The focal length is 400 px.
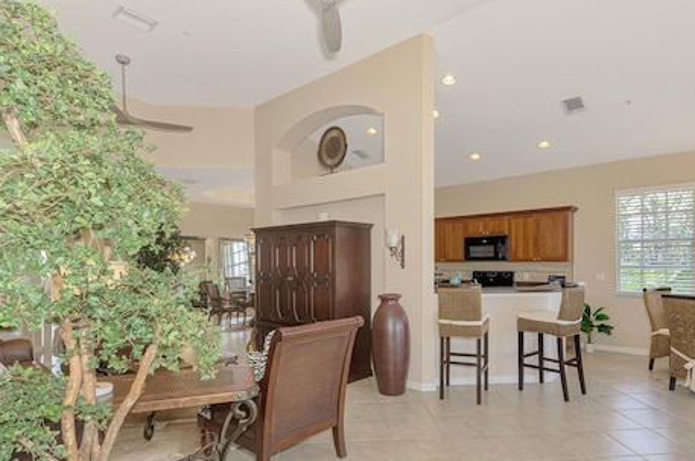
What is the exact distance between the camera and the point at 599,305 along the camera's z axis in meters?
6.24

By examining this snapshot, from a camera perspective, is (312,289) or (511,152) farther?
(511,152)

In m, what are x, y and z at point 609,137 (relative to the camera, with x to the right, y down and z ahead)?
(3.88, -1.35, 5.84)

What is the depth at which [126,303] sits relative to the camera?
49.1 inches

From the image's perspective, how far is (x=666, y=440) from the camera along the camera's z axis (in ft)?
9.12

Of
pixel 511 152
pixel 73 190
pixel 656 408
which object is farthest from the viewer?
pixel 511 152

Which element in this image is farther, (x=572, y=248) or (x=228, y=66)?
(x=572, y=248)

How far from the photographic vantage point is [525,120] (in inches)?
232

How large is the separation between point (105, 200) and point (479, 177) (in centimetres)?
743

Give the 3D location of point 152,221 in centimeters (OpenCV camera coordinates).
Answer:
(-59, -2, 125)

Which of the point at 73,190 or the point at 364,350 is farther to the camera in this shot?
the point at 364,350

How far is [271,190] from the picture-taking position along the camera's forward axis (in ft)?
19.8

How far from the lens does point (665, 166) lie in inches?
230

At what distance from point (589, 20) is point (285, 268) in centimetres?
423

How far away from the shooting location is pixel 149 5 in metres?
4.02

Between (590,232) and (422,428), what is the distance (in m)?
5.03

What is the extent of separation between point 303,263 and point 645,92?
4666 mm

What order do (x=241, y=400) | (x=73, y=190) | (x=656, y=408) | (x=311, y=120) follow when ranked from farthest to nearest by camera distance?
1. (x=311, y=120)
2. (x=656, y=408)
3. (x=241, y=400)
4. (x=73, y=190)

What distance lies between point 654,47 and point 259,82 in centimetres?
462

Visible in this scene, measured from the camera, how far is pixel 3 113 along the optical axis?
1207 millimetres

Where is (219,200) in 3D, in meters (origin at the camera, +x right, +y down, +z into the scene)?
(-3.12, -0.70, 10.09)

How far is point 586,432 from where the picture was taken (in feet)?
9.67

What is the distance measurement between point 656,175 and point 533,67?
2.85 metres
